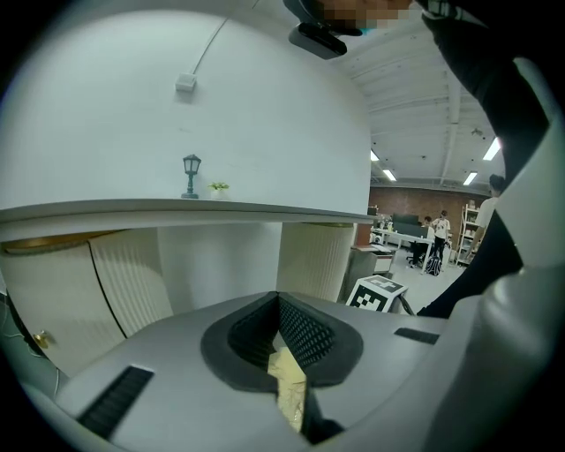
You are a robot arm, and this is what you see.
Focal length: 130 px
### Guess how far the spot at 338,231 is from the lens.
around 39.7 cm

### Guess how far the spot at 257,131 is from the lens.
around 60.5 cm

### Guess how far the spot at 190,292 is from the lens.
around 56.6 cm

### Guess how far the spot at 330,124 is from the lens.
around 87.5 cm

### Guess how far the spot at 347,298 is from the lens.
around 135.1 cm

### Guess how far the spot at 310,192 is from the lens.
around 87.3 cm

